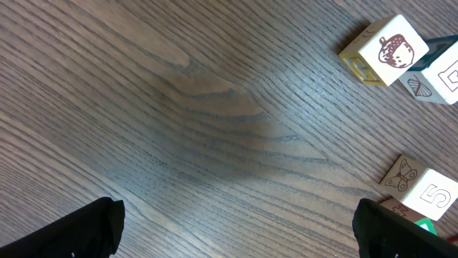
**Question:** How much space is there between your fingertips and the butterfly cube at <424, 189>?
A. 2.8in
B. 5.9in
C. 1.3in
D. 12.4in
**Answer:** B

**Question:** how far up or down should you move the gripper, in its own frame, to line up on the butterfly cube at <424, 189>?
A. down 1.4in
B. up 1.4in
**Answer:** A

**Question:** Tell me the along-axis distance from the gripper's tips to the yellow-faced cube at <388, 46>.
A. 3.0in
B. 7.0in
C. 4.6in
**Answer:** A

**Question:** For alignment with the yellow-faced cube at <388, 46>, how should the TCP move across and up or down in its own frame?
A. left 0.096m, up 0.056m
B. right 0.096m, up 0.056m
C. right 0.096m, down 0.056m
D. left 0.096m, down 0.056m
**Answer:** B

